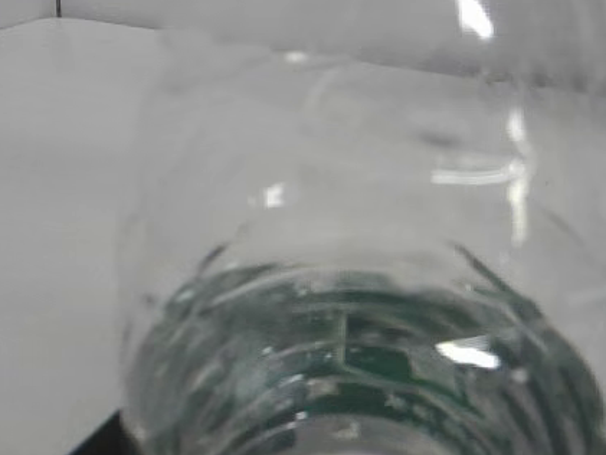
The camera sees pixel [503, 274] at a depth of 0.285 metres.
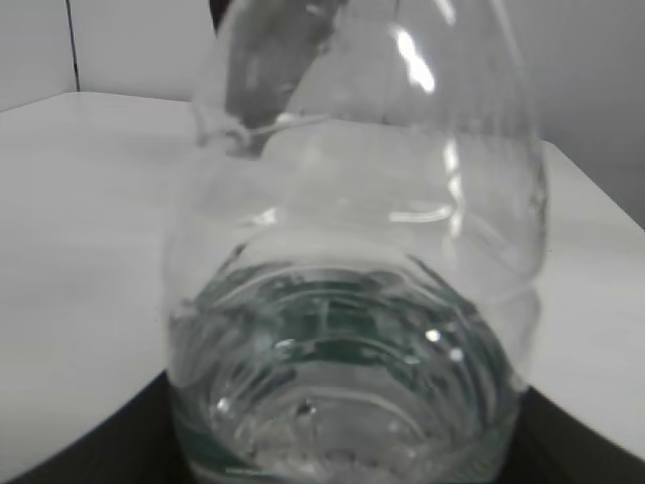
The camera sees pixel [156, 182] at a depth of 0.371 metres.
